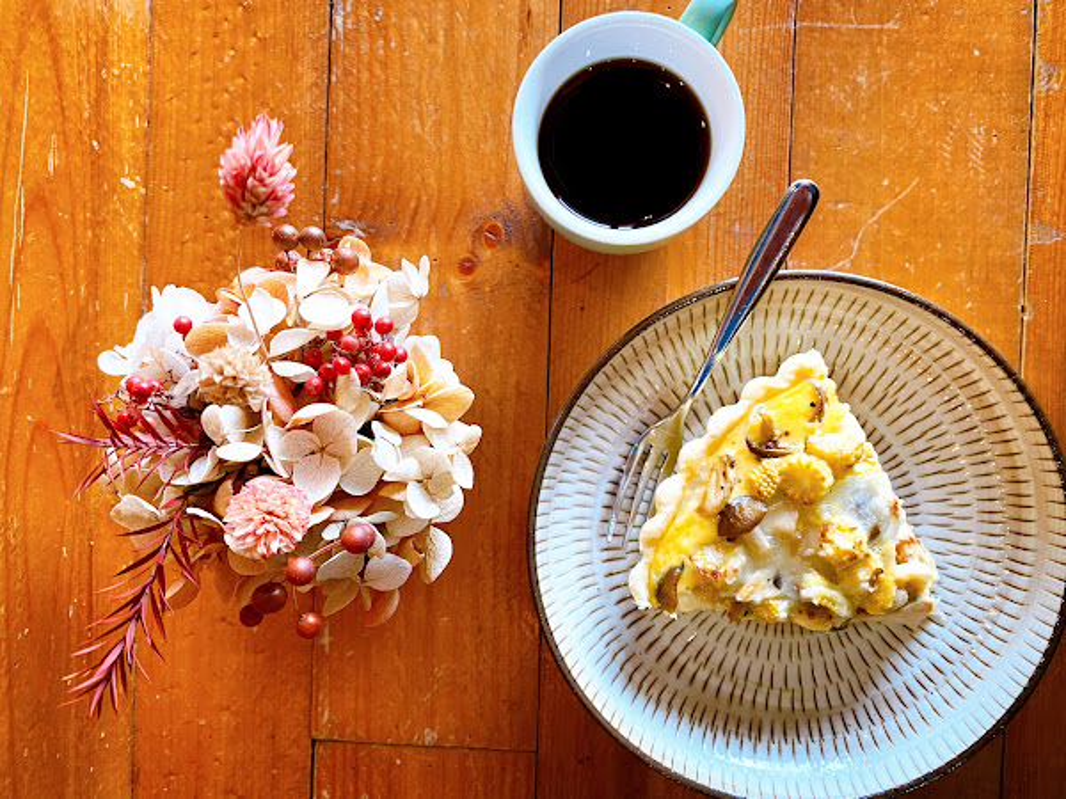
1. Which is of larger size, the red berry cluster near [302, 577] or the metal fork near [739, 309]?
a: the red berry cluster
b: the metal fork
b
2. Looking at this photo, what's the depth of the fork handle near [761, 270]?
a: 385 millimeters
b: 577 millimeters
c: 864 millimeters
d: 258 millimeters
b
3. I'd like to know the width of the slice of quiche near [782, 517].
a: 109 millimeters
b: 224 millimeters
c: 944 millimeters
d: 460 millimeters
a
